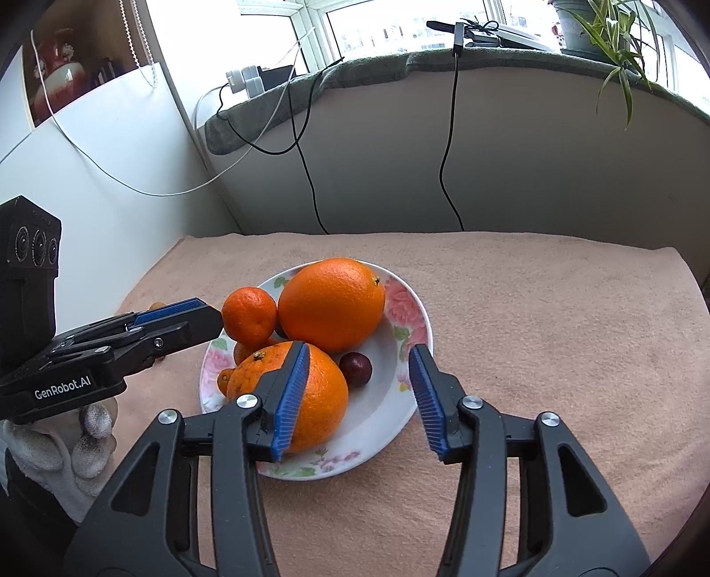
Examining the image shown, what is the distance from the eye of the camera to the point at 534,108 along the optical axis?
24.3cm

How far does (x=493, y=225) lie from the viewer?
381mm

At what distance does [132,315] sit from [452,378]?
0.202m

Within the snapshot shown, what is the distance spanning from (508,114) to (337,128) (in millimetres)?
243

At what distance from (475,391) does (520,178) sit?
1.012 feet

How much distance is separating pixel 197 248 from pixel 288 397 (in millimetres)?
434

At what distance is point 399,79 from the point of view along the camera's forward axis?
0.285 meters

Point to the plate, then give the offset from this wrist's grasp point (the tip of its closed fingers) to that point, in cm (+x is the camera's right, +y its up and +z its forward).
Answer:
(413, 320), offset (3.7, 1.0, 5.1)

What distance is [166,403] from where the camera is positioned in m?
0.206

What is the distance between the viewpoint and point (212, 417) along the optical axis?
7.1cm

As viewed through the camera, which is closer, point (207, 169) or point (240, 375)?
point (240, 375)

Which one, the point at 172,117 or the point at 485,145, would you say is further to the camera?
the point at 172,117

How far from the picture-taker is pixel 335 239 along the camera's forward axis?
0.325 meters

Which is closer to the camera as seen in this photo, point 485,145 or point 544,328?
point 544,328

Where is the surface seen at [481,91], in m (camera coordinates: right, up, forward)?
(0.158, 0.238, 0.258)

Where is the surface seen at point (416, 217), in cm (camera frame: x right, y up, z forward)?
(9.5, 10.1, 42.4)

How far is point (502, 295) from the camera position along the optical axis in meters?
0.204

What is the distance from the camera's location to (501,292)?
20.6cm
